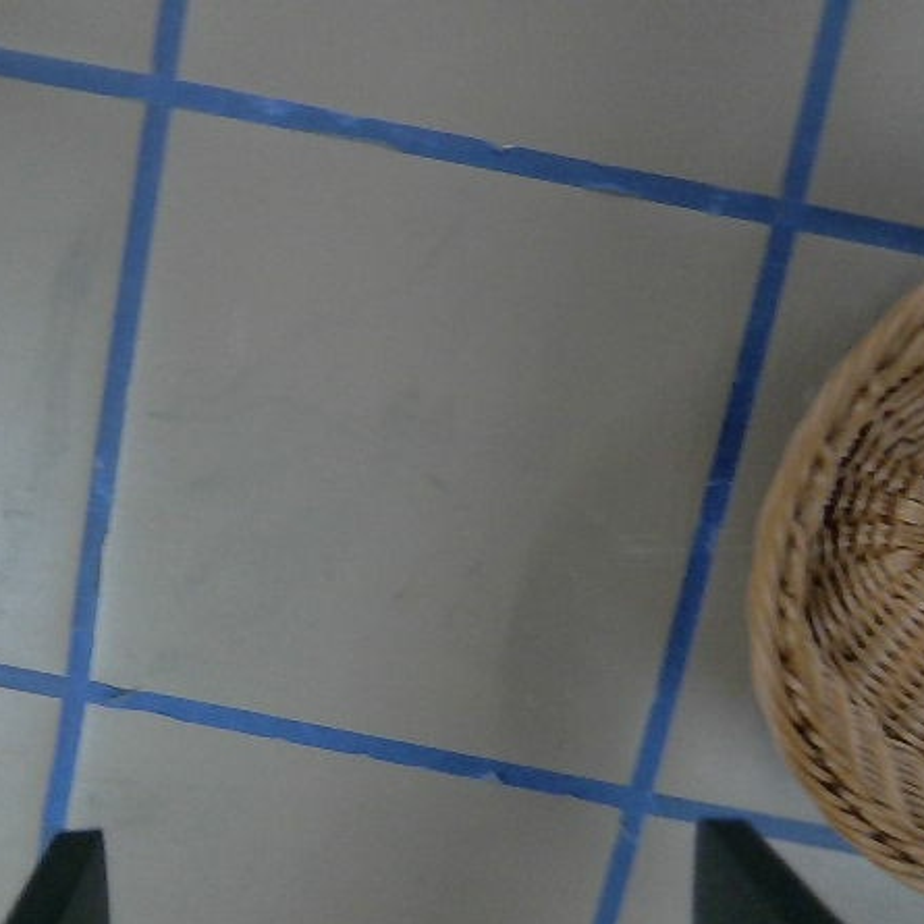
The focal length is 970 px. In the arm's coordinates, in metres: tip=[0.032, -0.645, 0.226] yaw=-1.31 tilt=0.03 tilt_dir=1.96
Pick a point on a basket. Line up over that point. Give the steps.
Basket: pixel (866, 586)
Going straight down, the gripper lands at: (374, 578)
Offset right in the image ≈ 0.187 m
Offset up in the image ≈ -0.003 m
Image right, in the arm's axes = (cos(yaw), sin(yaw)) = (cos(-1.31), sin(-1.31)) = (0.258, -0.966)
Image up, in the arm's axes = (-sin(yaw), cos(yaw)) = (0.966, 0.258)
Move = offset right × image right + offset up × image up = 0.187 × (0.258, -0.966) + (-0.003) × (0.966, 0.258) = (0.045, -0.181) m
New position = tip + move = (0.032, -0.645) + (0.045, -0.181) = (0.077, -0.826) m
Length of the move = √(0.045² + (-0.181)²) = 0.187 m
Lined up to begin with (within 0.02 m)? 0.187 ≥ 0.02, so no
